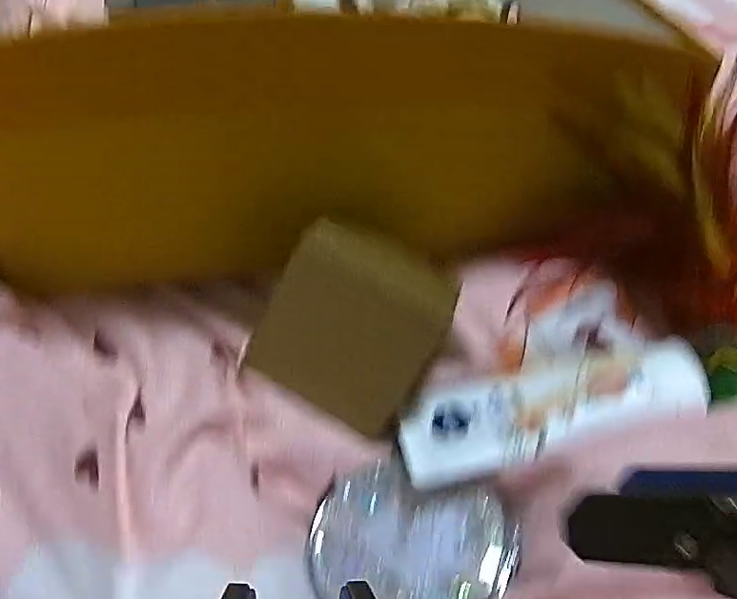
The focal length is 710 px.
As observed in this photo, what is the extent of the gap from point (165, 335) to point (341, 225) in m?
0.080

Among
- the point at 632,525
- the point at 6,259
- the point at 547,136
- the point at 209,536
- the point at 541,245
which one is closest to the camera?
the point at 632,525

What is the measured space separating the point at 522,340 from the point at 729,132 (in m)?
0.122

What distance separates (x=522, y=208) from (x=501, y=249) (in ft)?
0.076

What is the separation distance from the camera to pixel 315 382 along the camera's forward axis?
25.6 centimetres

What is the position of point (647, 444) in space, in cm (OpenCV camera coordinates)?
(9.5, 4.5, 22.3)

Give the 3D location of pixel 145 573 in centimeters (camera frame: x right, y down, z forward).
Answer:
(-6.7, 8.2, 19.6)

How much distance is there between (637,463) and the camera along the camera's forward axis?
0.215 m

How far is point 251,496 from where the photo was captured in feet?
0.751

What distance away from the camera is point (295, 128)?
24.6 cm

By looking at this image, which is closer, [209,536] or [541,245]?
[209,536]

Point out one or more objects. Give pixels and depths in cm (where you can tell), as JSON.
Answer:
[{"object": "small brown carton", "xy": [350, 324], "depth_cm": 24.6}, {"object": "open mustard-yellow box", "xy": [262, 146], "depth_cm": 24.8}, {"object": "red-orange feather toy", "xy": [683, 223], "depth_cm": 27.4}, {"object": "white printed packet", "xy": [548, 404], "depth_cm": 24.7}, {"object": "clear glittery ball", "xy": [417, 547]}]

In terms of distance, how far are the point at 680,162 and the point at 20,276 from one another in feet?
0.867

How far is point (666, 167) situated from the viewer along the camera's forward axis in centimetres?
27.1

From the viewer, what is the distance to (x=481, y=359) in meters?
0.270

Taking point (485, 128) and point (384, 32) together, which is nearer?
point (384, 32)

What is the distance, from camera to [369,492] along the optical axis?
23.7cm

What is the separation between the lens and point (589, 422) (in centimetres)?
23.5
